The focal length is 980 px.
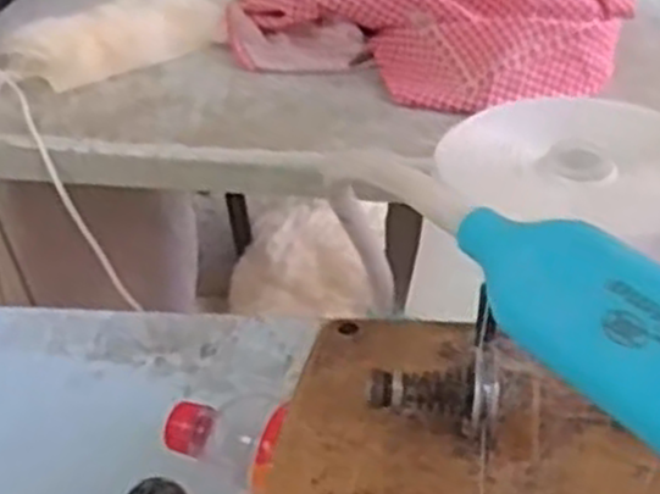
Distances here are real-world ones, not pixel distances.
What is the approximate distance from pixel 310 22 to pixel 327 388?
764mm

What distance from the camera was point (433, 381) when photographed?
0.277 meters

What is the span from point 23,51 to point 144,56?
115 mm

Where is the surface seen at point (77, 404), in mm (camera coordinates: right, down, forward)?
(-167, 106, 670)

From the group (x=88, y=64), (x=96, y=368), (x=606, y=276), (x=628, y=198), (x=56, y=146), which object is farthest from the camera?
(x=88, y=64)

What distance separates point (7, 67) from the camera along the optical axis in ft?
3.307

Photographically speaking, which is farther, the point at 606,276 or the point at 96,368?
the point at 96,368

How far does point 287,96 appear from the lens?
983 mm

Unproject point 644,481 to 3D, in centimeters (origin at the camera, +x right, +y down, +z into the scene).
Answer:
(9.1, 6.8, 27.2)

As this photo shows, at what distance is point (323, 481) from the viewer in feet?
0.917

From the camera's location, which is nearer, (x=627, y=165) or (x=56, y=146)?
(x=627, y=165)

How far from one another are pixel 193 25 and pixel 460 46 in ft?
0.995

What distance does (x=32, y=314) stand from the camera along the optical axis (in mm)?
738

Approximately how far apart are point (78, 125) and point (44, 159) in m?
0.047

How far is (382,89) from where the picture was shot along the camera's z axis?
988mm

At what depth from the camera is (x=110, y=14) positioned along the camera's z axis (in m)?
1.051

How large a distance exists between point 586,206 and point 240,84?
54.9cm

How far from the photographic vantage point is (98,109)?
38.38 inches

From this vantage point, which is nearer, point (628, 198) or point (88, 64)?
point (628, 198)

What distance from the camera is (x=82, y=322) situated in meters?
0.724

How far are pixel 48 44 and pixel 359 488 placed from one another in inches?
32.88

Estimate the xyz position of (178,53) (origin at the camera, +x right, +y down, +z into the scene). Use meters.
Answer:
(-0.154, -0.200, 1.037)

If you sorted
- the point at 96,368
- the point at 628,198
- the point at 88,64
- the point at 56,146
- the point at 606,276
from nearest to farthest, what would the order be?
the point at 606,276
the point at 628,198
the point at 96,368
the point at 56,146
the point at 88,64
